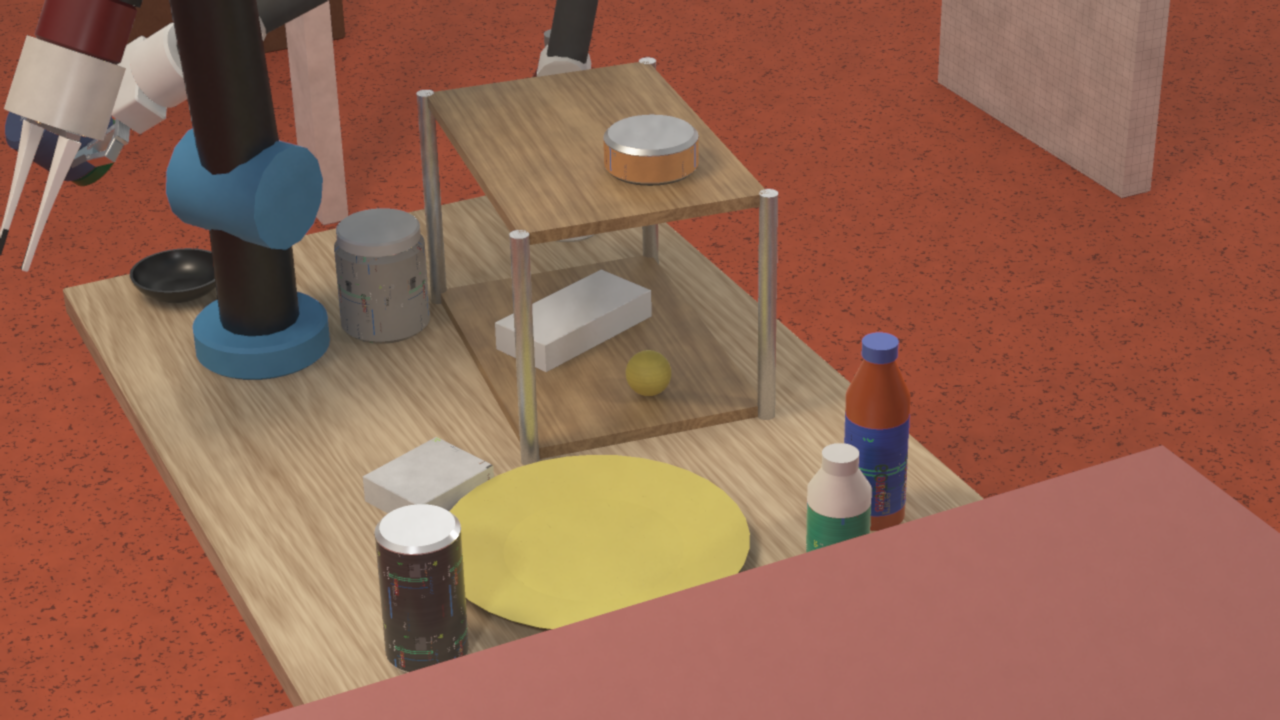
Prompt: Distance of the ball at [648, 373] from the lens, in centimetres? No need to be exact. Don't use digits.
Response: Two hundred ten centimetres.

Prompt: camera distance: the can at [421, 586] less than the surface at [685, 455]? True or false?
Response: True.

Prompt: At what distance from the camera does the bottle at [880, 427] appear, in centimetres? No need to be exact. Don't use digits.
Response: One hundred ninety centimetres.

Prompt: If I'm looking through this camera, how far away is the bowl at [175, 275], in centimetres? No need to be exact. Don't use digits.
Response: Two hundred thirty-seven centimetres.

Prompt: Given the surface at [598, 520] and the surface at [145, 267], return the one closer to the camera.
Response: The surface at [598, 520].

Prompt: Tell me how far into the scene the surface at [873, 26] sits, measured from the camera. Use centimetres. No need to be exact. Don't use digits.
Response: Four hundred sixty-seven centimetres.

Prompt: Which is nearer to the camera, would you say: the surface at [395, 523] or the surface at [1174, 293]?
Response: The surface at [395, 523].

Prompt: Tell me the distance from the camera to the surface at [987, 289]. Use centimetres. No need to be exact. Don't use digits.
Response: Three hundred sixty-six centimetres.

